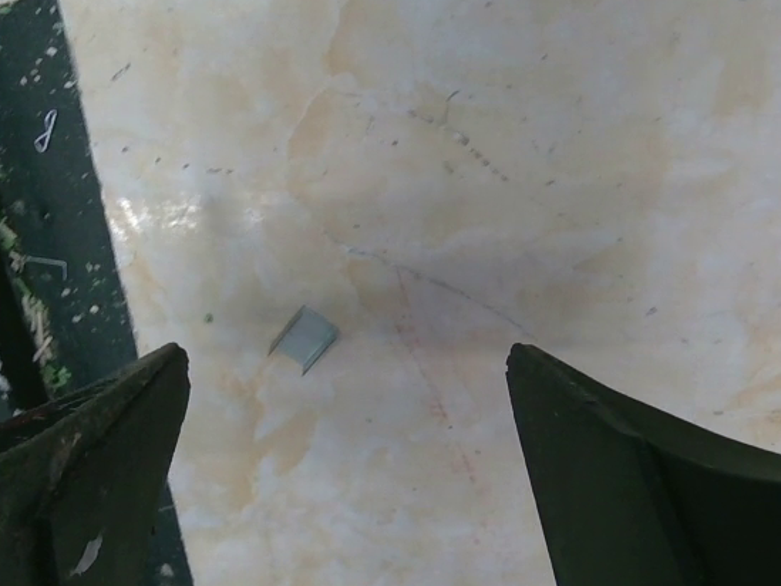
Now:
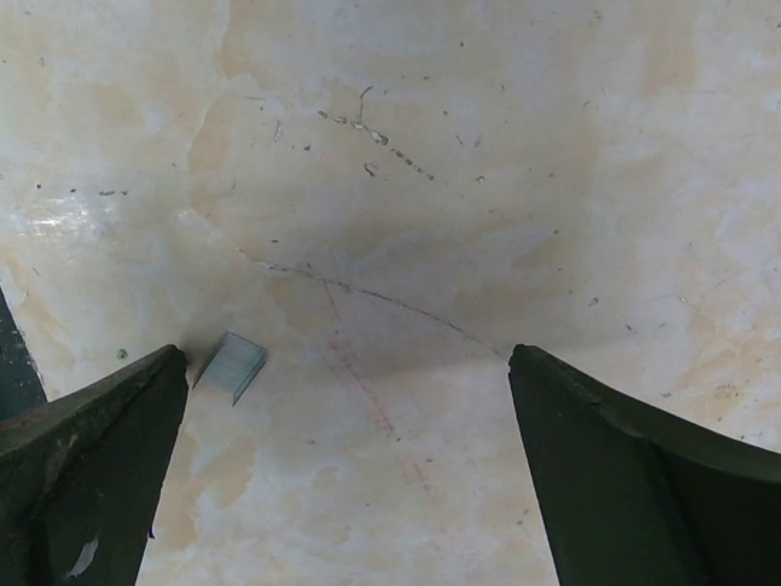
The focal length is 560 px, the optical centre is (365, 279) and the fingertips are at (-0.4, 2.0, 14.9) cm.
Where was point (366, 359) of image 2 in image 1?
[428, 345]
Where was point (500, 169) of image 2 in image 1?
[570, 176]
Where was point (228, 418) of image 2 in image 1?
[295, 388]
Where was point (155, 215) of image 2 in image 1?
[254, 193]
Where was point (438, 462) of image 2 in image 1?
[486, 455]
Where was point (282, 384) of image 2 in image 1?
[348, 361]
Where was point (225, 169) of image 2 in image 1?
[319, 157]
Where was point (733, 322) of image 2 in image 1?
out of view
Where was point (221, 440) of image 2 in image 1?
[287, 408]
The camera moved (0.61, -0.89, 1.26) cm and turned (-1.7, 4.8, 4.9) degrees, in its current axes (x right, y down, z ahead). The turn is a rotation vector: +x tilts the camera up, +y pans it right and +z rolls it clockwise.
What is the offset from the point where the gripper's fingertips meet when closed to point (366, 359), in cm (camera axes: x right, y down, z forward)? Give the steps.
Match in image 1: (428, 345)
Lens distortion: small
With the camera's turn undone = (428, 345) rotated by (1.7, -4.8, -4.9) degrees = (385, 324)
Shift in y = 324 − 359 = -35 px
Pixels from centre = 324 − 279 = 45 px
Depth = (focal length × move down − pixels from centre × move ahead) ÷ shift = (560 × (-0.89) − 45 × 1.26) ÷ (-35) = (-498.4 − 56.7) ÷ (-35) = -555.1 ÷ (-35) = 15.9 cm
Right of the camera = (x − centre x) × depth ÷ focal length = (366 − 365) × 15.9 ÷ 560 = 0.0 cm
Down from the camera = (y − centre y) × depth ÷ focal length = (359 − 279) × 15.9 ÷ 560 = 2.3 cm
Offset = (right, down, depth) − fingertips = (0.0, 2.3, 15.9) − (-0.4, 2.0, 14.9) = (0.4, 0.3, 1.0) cm
Between the fingers? yes
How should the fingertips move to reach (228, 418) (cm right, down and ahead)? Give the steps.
Match in image 1: (295, 388)
Lens distortion: small
With the camera's turn undone = (295, 388) rotated by (1.7, -4.8, -4.9) degrees = (256, 380)
Shift in y = 380 − 418 = -38 px
Pixels from centre = 380 − 279 = 101 px
Depth = (focal length × move down − pixels from centre × move ahead) ÷ shift = (560 × (-0.89) − 101 × 1.26) ÷ (-38) = (-498.4 − 127.26) ÷ (-38) = -625.66 ÷ (-38) = 16.5 cm
Right of the camera = (x − centre x) × depth ÷ focal length = (228 − 365) × 16.5 ÷ 560 = -4.0 cm
Down from the camera = (y − centre y) × depth ÷ focal length = (418 − 279) × 16.5 ÷ 560 = 4.1 cm
Offset = (right, down, depth) − fingertips = (-4.0, 4.1, 16.5) − (-0.4, 2.0, 14.9) = (-3.6, 2.1, 1.6) cm
Between the fingers? no
